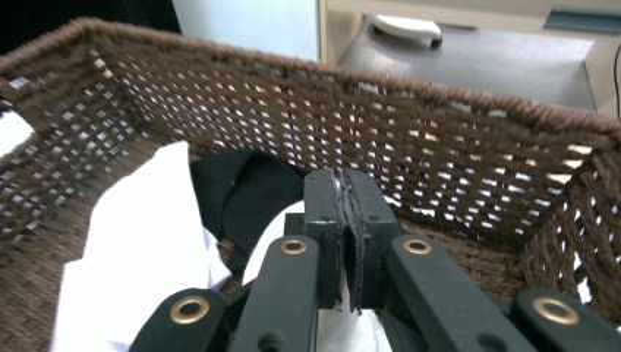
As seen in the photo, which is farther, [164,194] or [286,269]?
[164,194]

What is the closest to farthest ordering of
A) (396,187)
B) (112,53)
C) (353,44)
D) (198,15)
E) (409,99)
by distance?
(409,99) < (396,187) < (112,53) < (198,15) < (353,44)

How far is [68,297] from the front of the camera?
0.210 metres

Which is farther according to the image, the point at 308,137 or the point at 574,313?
the point at 308,137

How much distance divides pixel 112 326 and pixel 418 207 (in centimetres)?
22.1

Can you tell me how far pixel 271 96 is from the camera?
0.236 meters

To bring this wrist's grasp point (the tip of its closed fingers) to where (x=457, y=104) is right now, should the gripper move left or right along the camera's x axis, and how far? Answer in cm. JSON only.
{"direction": "right", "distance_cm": 7.6}

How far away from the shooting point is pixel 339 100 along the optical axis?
8.33 inches

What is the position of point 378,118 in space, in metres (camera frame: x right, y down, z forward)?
(0.045, -0.038, 0.210)

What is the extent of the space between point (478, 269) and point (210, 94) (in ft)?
0.803

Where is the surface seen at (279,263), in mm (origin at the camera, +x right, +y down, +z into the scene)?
(-6, 18, 65)

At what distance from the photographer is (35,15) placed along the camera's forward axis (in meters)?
1.035

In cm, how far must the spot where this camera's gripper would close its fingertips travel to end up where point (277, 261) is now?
5.1

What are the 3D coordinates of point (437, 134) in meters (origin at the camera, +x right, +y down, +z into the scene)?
(0.079, -0.026, 0.198)

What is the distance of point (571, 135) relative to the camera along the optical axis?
0.163 m

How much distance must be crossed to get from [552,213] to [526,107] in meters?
0.075

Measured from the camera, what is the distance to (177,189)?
251 mm

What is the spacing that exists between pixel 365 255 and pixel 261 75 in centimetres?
18.0

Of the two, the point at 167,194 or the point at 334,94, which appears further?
the point at 167,194

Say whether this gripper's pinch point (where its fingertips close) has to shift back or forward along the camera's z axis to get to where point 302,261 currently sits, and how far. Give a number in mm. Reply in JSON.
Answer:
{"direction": "back", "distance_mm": 47}

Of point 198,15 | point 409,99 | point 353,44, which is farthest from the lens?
point 353,44

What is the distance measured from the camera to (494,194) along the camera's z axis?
0.210 metres

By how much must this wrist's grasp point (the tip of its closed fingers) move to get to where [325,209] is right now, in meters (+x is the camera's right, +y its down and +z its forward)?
(-0.005, 0.002, -0.026)

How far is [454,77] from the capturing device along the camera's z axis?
1.473 m

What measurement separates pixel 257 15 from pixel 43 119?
131.7 centimetres

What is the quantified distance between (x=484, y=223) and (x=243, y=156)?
0.188 m

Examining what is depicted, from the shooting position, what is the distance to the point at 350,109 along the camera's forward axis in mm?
213
